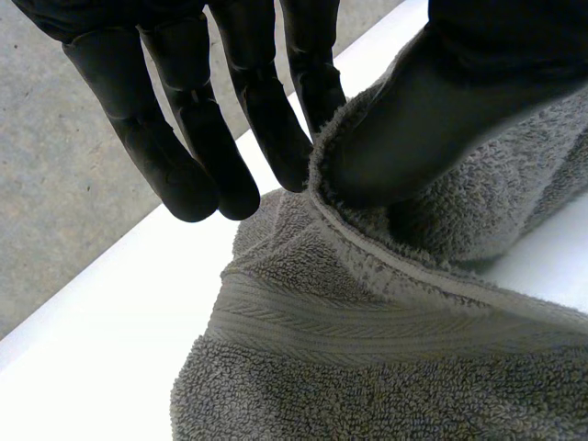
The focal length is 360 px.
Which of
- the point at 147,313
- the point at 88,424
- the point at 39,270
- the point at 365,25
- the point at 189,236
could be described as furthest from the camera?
the point at 365,25

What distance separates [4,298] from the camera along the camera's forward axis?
578 mm

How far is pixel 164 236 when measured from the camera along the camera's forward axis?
1.829ft

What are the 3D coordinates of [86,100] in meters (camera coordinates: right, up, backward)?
(-0.344, 0.204, -0.592)

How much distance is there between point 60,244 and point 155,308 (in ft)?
0.977

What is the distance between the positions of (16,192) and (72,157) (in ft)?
0.320

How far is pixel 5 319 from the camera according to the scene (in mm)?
584

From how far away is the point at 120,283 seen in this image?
0.514 metres

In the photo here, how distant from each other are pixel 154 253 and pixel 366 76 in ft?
1.459

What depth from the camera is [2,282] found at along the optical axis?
573 millimetres

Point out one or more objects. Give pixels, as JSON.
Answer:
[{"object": "towel", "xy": [367, 349]}]

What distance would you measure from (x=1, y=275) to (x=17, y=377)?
193mm

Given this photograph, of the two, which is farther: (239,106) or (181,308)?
(239,106)

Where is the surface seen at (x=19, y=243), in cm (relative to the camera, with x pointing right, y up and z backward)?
(-44.4, -3.2, -57.7)

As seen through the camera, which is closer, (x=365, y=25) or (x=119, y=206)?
(x=119, y=206)

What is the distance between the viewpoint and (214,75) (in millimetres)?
692

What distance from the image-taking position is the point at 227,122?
722 mm

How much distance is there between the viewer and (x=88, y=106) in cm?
59.5
